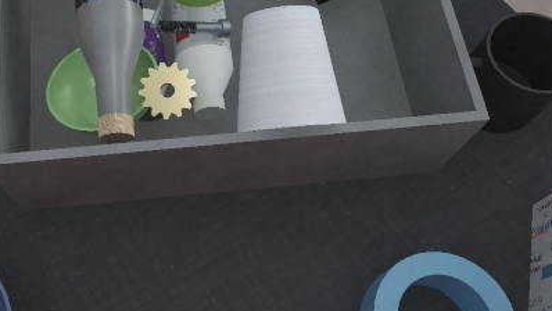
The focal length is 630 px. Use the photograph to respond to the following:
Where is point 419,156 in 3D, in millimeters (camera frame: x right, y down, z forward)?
(125, 0, 591)

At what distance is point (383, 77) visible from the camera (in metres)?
0.672

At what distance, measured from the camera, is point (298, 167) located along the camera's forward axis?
0.572 m

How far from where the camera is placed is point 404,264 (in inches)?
21.78

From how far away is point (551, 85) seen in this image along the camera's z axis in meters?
0.652

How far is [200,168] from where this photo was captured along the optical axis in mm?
538

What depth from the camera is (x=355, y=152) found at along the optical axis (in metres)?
0.556

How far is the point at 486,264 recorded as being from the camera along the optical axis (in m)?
0.614

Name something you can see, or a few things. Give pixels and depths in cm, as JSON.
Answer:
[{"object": "gear", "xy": [167, 103], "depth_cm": 53.1}]

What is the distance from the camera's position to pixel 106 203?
0.585m
